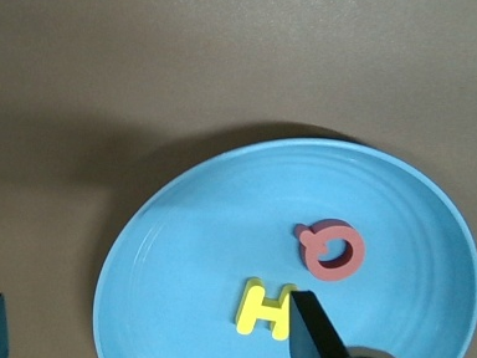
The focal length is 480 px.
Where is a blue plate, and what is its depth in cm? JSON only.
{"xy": [178, 322], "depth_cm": 26.3}
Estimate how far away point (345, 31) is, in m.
0.225
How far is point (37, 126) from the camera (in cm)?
23.2
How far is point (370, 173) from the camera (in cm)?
23.5
